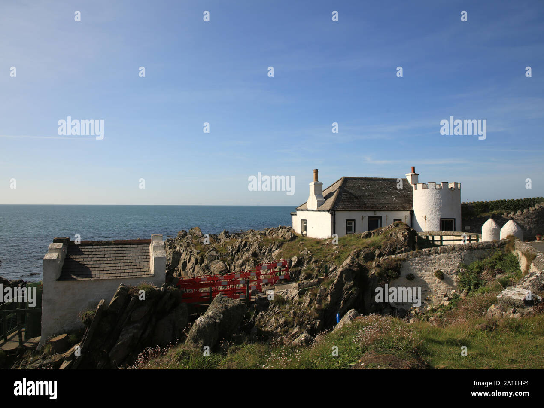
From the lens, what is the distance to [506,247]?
1831 cm

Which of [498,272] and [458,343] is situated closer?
[458,343]

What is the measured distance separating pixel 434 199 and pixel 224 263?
763 inches

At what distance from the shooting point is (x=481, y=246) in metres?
18.7

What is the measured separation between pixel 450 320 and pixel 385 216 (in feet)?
56.9

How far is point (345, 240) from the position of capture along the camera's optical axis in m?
25.8

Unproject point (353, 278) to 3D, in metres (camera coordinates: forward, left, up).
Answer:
(17.10, -4.49, -4.09)

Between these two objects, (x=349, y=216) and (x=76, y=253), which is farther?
(x=349, y=216)

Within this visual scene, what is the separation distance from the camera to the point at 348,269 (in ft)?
56.1

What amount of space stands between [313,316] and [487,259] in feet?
37.5

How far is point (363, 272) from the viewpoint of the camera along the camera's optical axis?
1781 cm

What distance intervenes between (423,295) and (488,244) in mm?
4899

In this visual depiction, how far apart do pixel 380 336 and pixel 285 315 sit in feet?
22.6

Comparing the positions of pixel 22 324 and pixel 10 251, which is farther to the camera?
pixel 10 251

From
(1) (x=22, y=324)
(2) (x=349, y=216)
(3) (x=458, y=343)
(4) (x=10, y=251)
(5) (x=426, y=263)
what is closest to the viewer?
(3) (x=458, y=343)

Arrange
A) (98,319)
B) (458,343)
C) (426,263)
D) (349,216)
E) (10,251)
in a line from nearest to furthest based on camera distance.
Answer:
(458,343), (98,319), (426,263), (349,216), (10,251)

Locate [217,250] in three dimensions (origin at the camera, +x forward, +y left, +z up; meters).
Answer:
(32.33, 5.73, -4.83)

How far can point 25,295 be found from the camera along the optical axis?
1705cm

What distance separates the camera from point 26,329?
45.7 feet

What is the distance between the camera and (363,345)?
29.3 ft

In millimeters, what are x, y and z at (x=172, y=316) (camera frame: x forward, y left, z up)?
(13340, 4289, -4839)

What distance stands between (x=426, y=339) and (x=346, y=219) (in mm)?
18889

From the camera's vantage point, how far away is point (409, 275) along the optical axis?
62.4ft
